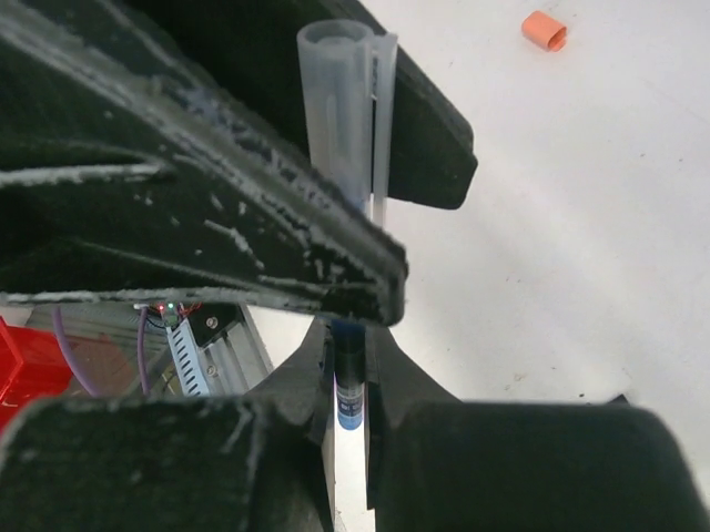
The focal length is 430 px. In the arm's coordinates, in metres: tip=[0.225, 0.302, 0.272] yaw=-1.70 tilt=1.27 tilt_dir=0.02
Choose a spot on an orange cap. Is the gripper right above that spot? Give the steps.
Orange cap: at (544, 30)
Spot straight below the gripper: (352, 320)
Offset right in the image ≈ 0.092 m
Offset up in the image ≈ 0.325 m
Image right, in the arm's axes = (cos(yaw), sin(yaw)) = (cos(-1.70), sin(-1.70)) = (-0.129, -0.992)
Image up, in the arm's axes = (-sin(yaw), cos(yaw)) = (0.992, -0.129)
Move = offset right · image right + offset up · image up = 0.092 · (-0.129, -0.992) + 0.325 · (0.992, -0.129) = (0.311, -0.133) m
Target = tip + move = (0.225, 0.302) + (0.311, -0.133) = (0.536, 0.169) m
Length of the move = √(0.311² + (-0.133)²) = 0.338 m
Lined up (within 0.02 m)? 0.338 ≥ 0.02, so no
